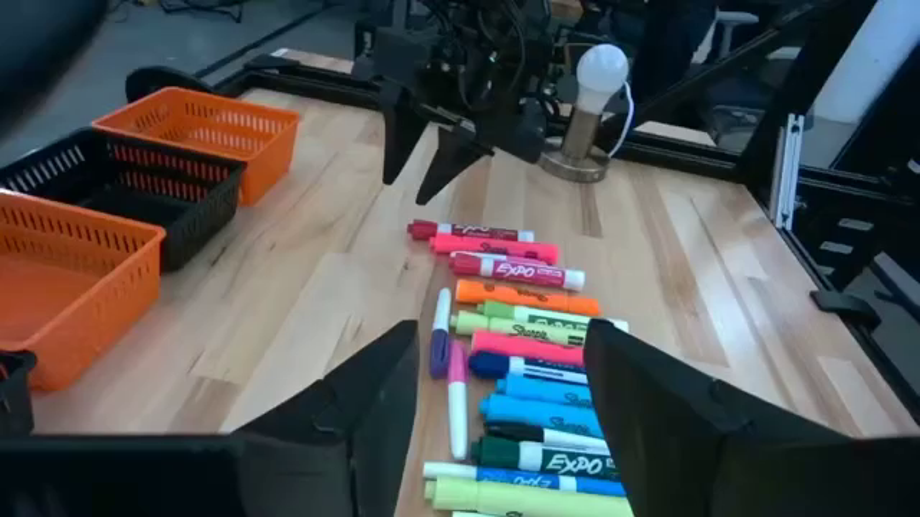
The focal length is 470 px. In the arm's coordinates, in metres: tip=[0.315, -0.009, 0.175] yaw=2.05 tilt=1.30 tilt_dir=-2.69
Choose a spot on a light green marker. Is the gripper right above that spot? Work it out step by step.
Light green marker: at (539, 329)
Spot straight below the gripper: below the picture
Error right in the picture ~ 0.065 m
Error up in the picture ~ 0.182 m
Picture right, in the arm's axes = (cos(yaw), sin(yaw)) = (cos(2.05), sin(2.05)) = (-0.461, 0.887)
Picture up, in the arm's axes = (-sin(yaw), cos(yaw)) = (-0.887, -0.461)
Move = error right * picture right + error up * picture up = 0.065 * (-0.461, 0.887) + 0.182 * (-0.887, -0.461) = (-0.191, -0.026) m
Target = tip + move = (0.315, -0.009) + (-0.191, -0.026) = (0.124, -0.035) m
Length of the move = sqrt((-0.191)**2 + (-0.026)**2) = 0.193 m
Lined up (within 0.02 m)? 0.193 >= 0.02, so no
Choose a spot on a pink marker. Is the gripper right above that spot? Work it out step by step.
Pink marker: at (513, 269)
Spot straight below the gripper: below the picture
Error right in the picture ~ 0.051 m
Error up in the picture ~ 0.250 m
Picture right, in the arm's axes = (cos(yaw), sin(yaw)) = (cos(2.05), sin(2.05)) = (-0.461, 0.887)
Picture up, in the arm's axes = (-sin(yaw), cos(yaw)) = (-0.887, -0.461)
Move = error right * picture right + error up * picture up = 0.051 * (-0.461, 0.887) + 0.250 * (-0.887, -0.461) = (-0.245, -0.070) m
Target = tip + move = (0.315, -0.009) + (-0.245, -0.070) = (0.070, -0.079) m
Length of the move = sqrt((-0.245)**2 + (-0.070)**2) = 0.255 m
Lined up (within 0.02 m)? 0.255 >= 0.02, so no
